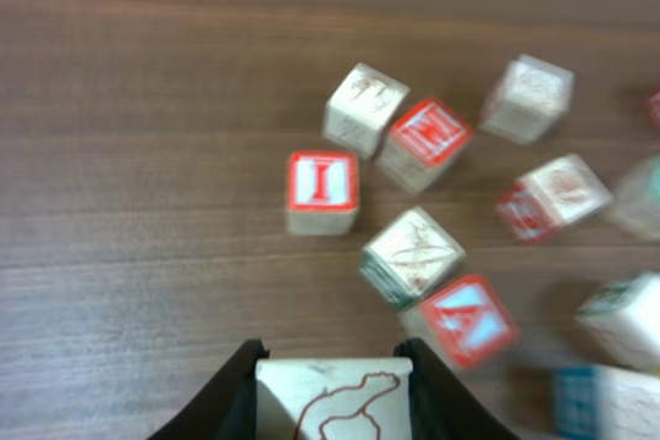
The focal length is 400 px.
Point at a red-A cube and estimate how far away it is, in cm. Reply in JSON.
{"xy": [468, 320], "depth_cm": 16.6}
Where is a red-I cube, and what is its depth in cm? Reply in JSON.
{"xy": [320, 193], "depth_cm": 18.2}
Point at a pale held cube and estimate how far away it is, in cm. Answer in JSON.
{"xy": [336, 403], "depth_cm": 7.8}
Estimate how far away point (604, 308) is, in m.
0.19
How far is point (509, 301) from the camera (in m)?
0.20
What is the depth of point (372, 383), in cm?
8.0
